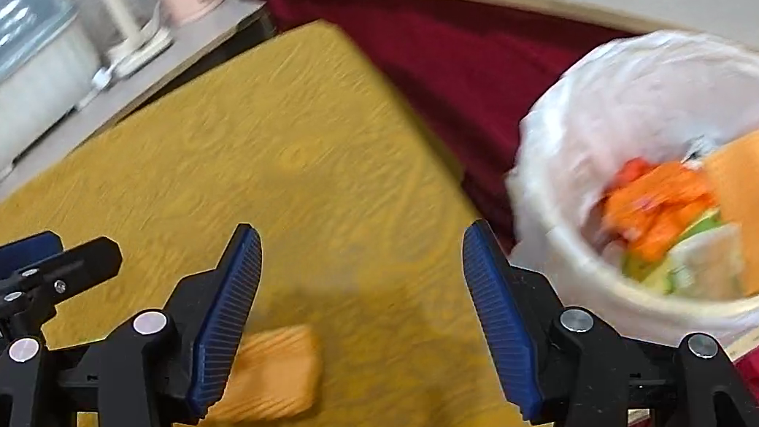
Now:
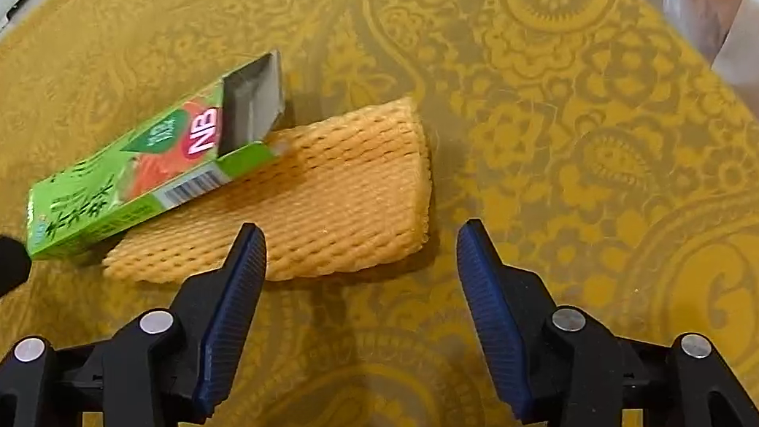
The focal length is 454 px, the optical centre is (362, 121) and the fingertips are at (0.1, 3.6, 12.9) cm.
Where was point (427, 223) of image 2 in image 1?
[312, 395]
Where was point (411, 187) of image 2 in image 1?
[305, 374]
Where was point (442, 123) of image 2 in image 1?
[328, 336]
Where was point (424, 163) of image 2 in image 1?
[315, 359]
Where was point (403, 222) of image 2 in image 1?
[299, 395]
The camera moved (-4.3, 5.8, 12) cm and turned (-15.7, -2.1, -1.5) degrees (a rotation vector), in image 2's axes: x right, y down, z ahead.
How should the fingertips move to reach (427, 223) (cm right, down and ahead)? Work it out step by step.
Match in image 1: (312, 395)
Lens distortion: too large to triangulate
Depth by eye ≈ 14.3 cm
Right of the camera = (x - centre x) × depth / focal length = (427 - 362) × 14.3 / 454 = 2.0 cm
Down from the camera = (y - centre y) × depth / focal length = (223 - 121) × 14.3 / 454 = 3.2 cm
From the fingertips = (right, down, depth) - fingertips = (2.0, 3.2, 14.3) - (0.1, 3.6, 12.9) = (1.9, -0.4, 1.4) cm
Between the fingers? maybe
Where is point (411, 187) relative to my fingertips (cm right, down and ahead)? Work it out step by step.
Match in image 1: (305, 374)
Lens distortion: too large to triangulate
Depth by eye ≈ 14.5 cm
Right of the camera = (x - centre x) × depth / focal length = (411 - 362) × 14.5 / 454 = 1.6 cm
Down from the camera = (y - centre y) × depth / focal length = (187 - 121) × 14.5 / 454 = 2.1 cm
From the fingertips = (right, down, depth) - fingertips = (1.6, 2.1, 14.5) - (0.1, 3.6, 12.9) = (1.5, -1.5, 1.6) cm
Between the fingers? no
